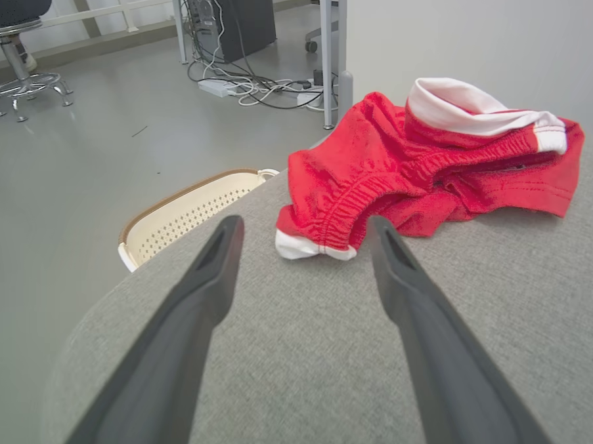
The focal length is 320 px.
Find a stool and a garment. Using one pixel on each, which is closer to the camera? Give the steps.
Stool: pixel (15, 62), depth ≈ 132.1 cm
Garment: pixel (423, 160), depth ≈ 22.4 cm
Depths: 22.4 < 132.1
Closer: garment
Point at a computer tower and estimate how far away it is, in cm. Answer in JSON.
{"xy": [232, 9], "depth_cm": 155.6}
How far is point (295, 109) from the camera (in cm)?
130.8
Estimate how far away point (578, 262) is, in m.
0.191
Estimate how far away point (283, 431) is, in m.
0.143
